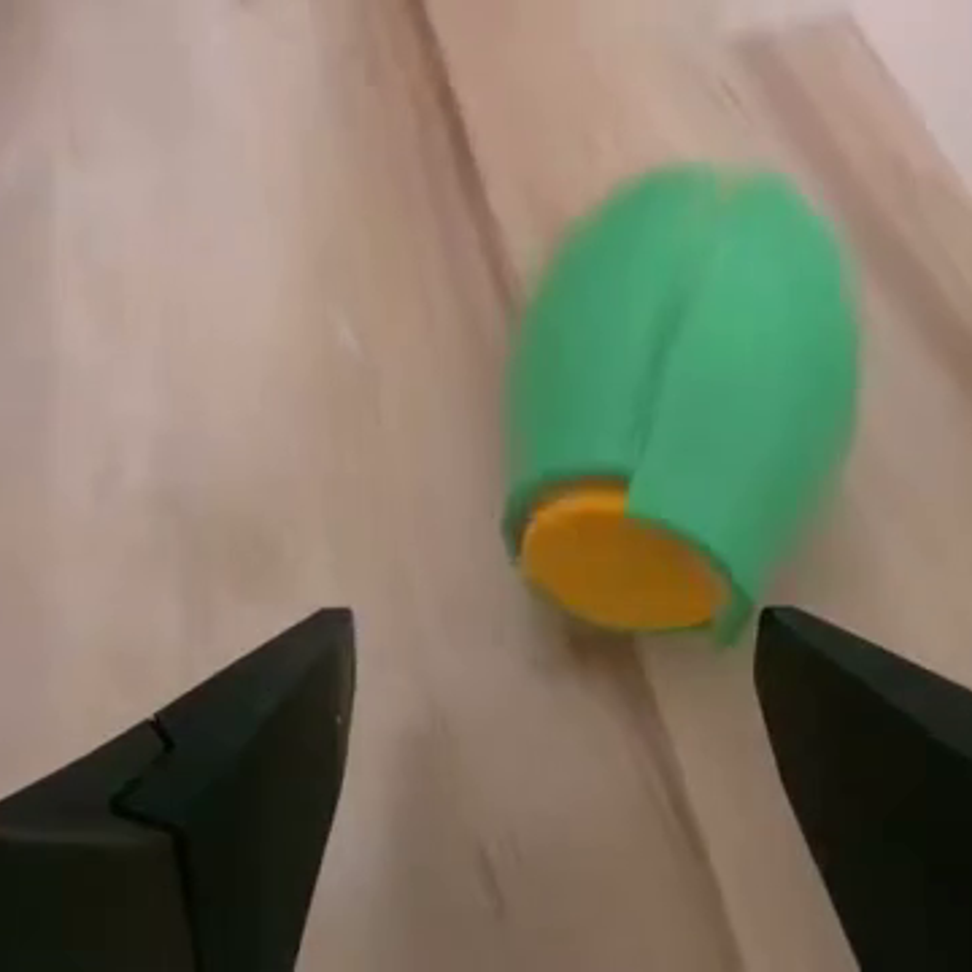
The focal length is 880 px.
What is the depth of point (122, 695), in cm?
14.2
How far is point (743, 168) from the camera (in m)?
0.179
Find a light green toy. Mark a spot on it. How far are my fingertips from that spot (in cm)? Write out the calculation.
Where the fingertips would meet: pixel (575, 642), depth ≈ 10.9 cm
Light green toy: pixel (689, 341), depth ≈ 11.6 cm
Ahead = object depth - fingertip depth = 11.6 - 10.9 = 0.7 cm
Right of the fingertips ≈ 1.6 cm
Down from the fingertips ≈ -3.8 cm
Total distance = sqrt(ahead^2 + right^2 + down^2) = sqrt(0.7^2 + 1.6^2 + (-3.8)^2) = 4.2 cm
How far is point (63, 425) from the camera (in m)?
0.165
